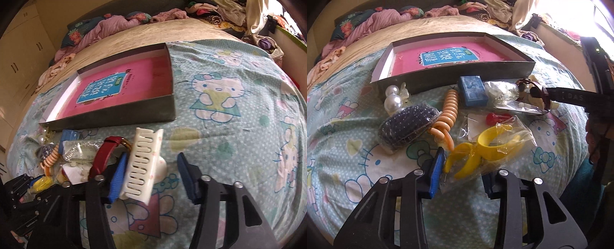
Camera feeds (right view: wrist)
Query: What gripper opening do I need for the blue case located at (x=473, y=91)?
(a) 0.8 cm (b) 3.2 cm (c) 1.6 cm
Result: (b) 3.2 cm
